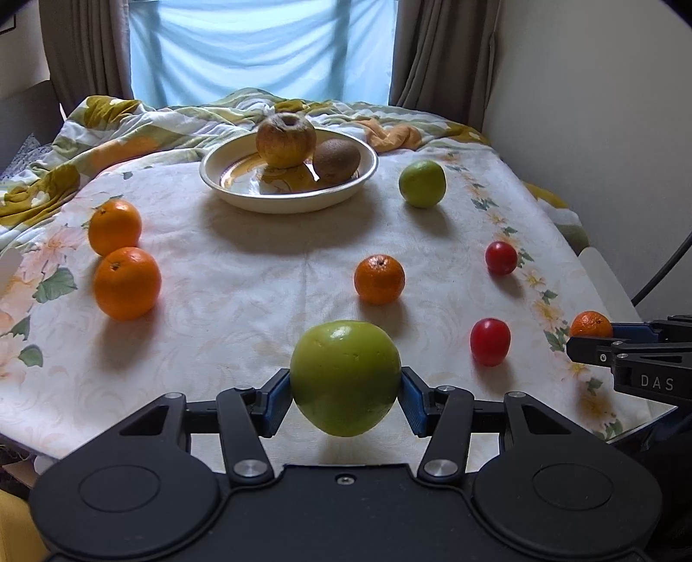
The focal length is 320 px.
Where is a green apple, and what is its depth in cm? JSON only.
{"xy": [345, 377], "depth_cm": 11.6}
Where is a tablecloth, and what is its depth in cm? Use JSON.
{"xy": [242, 277], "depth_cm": 24.1}
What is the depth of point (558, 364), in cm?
20.6
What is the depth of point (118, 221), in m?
0.225
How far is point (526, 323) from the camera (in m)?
0.232
